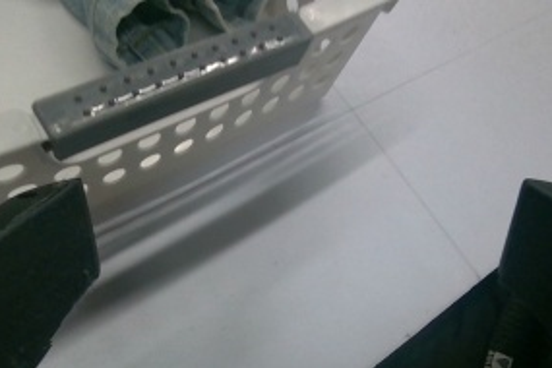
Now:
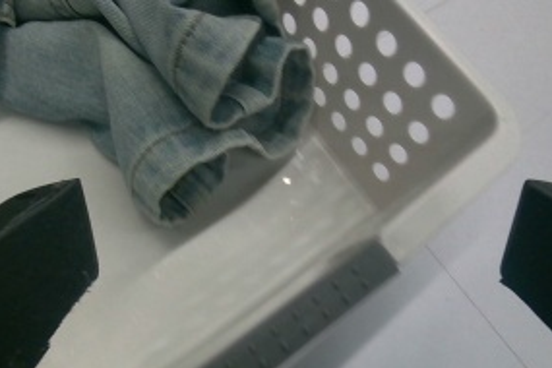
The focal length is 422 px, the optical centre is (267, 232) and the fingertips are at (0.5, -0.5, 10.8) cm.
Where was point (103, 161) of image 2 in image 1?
[72, 21]
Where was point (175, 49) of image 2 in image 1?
out of view
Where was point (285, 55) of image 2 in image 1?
out of view
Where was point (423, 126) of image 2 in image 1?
out of view
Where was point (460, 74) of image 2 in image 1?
out of view
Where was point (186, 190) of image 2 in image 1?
[147, 48]
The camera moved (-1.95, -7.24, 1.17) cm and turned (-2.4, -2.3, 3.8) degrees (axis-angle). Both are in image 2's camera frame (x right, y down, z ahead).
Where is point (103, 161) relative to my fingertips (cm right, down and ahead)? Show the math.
Match in image 1: (72, 21)
Lens distortion: small
Corrected for the turn = (72, 21) rotated by (2.4, 2.3, -3.8) degrees = (74, 16)
Shift in y = 16 - 161 = -145 px
Pixels from centre = 16 - 232 = -216 px
Depth = (focal length * move down - pixels from centre * move ahead) / shift = (422 * (-7.24) - (-216) * 1.17) / (-145) = (-3055.28 - (-252.72)) / (-145) = -2802.56 / (-145) = 19.3 cm
Right of the camera = (x - centre x) * depth / focal length = (103 - 267) * 19.3 / 422 = -7.5 cm
Down from the camera = (y - centre y) * depth / focal length = (161 - 232) * 19.3 / 422 = -3.2 cm
From the fingertips = (right, down, depth) - fingertips = (-7.5, -3.2, 19.3) - (0.5, -0.5, 10.8) = (-8.0, -2.7, 8.5) cm
Between the fingers? no
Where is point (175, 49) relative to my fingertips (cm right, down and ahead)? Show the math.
Match in image 1: out of view, so can't triangulate
Depth by eye: about 13.5 cm
Right of the camera = (x - centre x) * depth / focal length = (175 - 267) * 13.5 / 422 = -2.9 cm
Down from the camera = (y - centre y) * depth / focal length = (49 - 232) * 13.5 / 422 = -5.9 cm
From the fingertips = (right, down, depth) - fingertips = (-2.9, -5.9, 13.5) - (0.5, -0.5, 10.8) = (-3.4, -5.4, 2.7) cm
Between the fingers? no
